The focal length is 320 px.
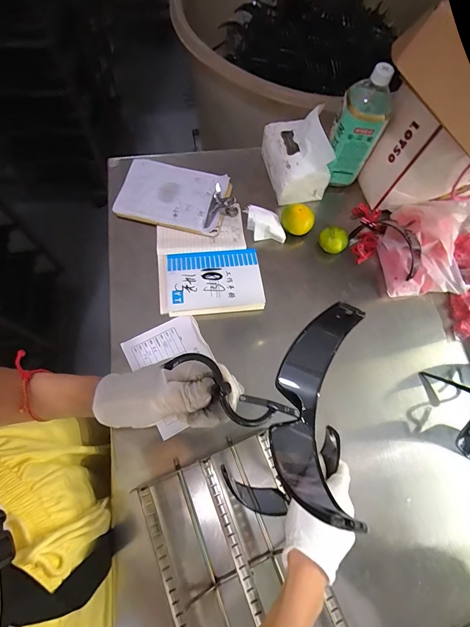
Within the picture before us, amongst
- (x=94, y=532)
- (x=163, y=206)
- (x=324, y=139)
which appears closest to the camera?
(x=94, y=532)

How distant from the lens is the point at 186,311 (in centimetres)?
56.0

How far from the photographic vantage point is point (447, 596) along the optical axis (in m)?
0.451

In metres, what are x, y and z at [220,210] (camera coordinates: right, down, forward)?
(-0.028, -0.207, 0.638)

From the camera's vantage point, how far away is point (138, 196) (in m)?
0.648

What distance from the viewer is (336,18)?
3.038ft

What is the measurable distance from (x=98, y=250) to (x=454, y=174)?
43.13 inches

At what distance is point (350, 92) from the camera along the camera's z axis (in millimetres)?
574

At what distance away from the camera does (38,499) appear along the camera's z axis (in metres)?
0.343

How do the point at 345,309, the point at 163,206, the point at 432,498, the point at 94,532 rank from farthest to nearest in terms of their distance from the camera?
1. the point at 163,206
2. the point at 432,498
3. the point at 94,532
4. the point at 345,309

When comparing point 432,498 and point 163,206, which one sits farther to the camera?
point 163,206

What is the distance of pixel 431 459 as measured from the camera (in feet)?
1.699

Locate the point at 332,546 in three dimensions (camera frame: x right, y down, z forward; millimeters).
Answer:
(104, 247, 338)

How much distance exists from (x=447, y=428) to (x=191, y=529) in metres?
0.463

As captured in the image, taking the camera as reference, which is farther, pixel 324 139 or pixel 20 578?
pixel 324 139

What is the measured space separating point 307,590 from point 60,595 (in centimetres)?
23.8

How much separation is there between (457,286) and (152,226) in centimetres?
59.3

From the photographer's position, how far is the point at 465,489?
1.658 ft

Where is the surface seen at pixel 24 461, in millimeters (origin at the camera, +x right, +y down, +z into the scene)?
(-237, 167, 358)

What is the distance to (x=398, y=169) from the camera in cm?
59.8

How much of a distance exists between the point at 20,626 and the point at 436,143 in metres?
0.804

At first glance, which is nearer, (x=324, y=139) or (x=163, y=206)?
(x=324, y=139)

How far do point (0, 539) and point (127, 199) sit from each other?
0.562 metres
